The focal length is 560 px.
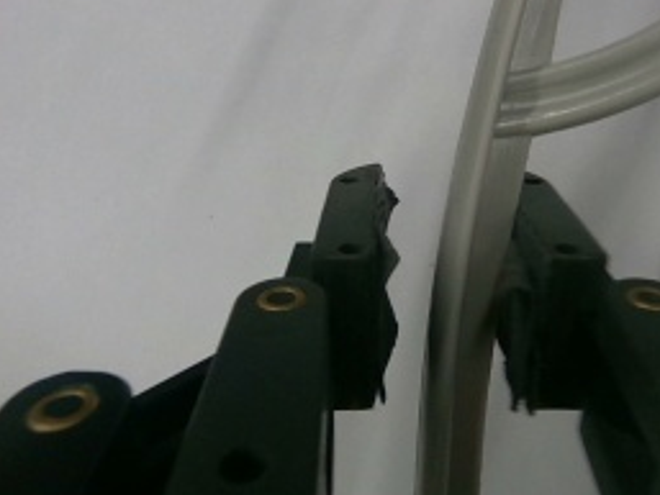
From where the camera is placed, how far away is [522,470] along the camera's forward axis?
122 millimetres

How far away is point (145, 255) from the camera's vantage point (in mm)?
199

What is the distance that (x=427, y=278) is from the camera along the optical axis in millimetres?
146

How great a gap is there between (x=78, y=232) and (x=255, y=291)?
0.518 ft

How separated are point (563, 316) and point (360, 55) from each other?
0.128m

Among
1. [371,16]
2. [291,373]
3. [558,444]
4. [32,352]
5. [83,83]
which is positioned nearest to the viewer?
[291,373]

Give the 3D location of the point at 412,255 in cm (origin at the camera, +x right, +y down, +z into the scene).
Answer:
(2.3, 0.2, 15.1)

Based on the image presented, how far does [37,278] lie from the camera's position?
22.2 centimetres

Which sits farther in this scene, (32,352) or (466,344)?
(32,352)

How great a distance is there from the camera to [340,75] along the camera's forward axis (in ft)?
0.596

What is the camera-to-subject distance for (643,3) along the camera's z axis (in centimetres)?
14.0

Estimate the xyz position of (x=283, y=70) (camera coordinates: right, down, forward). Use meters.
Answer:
(-0.015, -0.061, 0.195)

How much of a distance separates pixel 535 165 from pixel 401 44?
6.2 centimetres

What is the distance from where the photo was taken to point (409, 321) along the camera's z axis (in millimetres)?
143

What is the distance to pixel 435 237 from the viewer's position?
0.488ft

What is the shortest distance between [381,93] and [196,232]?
0.076 metres

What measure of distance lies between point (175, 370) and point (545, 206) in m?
0.128

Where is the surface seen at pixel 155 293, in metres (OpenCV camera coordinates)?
(-0.056, 0.015, 0.191)

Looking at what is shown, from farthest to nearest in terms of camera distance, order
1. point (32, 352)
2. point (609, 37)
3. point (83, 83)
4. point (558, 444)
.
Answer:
point (83, 83) → point (32, 352) → point (609, 37) → point (558, 444)

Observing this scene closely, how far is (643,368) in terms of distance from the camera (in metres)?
0.062

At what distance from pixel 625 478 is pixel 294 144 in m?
0.140

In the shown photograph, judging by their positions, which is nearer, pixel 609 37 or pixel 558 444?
pixel 558 444

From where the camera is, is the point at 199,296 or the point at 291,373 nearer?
the point at 291,373
